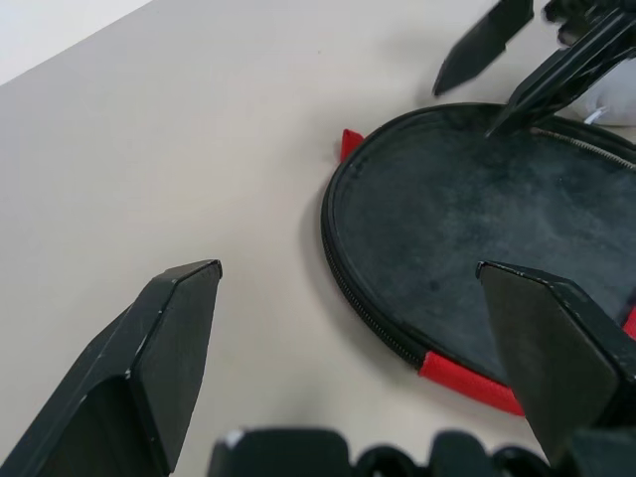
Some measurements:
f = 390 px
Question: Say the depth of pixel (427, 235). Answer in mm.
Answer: Maybe 196 mm.

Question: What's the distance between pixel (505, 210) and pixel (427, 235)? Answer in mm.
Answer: approx 47 mm

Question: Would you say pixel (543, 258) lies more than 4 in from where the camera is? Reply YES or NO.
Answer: YES

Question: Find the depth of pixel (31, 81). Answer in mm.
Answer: Approximately 323 mm.

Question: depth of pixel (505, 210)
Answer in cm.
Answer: 20.7 cm.

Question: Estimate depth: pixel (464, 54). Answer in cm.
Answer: I'd estimate 23.6 cm.

